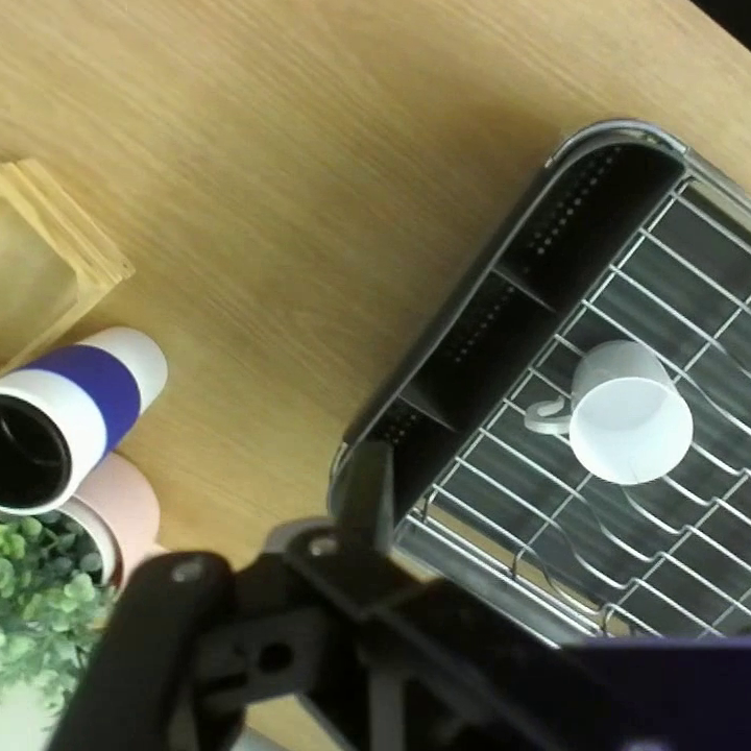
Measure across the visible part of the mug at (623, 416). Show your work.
Actual span: about 7.7 cm
Opposite edges: (577, 460), (667, 376)
Span in pixels = sqrt((667 - 577)^2 + (460 - 376)^2) = 123 px
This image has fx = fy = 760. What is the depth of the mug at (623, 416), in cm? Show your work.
Depth = focal length * actual span / span in pixels = 760 * 7.7 / 123 = 47.6 cm
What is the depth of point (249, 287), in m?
0.59
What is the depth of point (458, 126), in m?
0.54
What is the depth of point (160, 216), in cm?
57.4
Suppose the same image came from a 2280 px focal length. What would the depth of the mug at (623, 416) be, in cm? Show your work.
Depth = focal length * actual span / span in pixels = 2280 * 7.7 / 123 = 142.7 cm
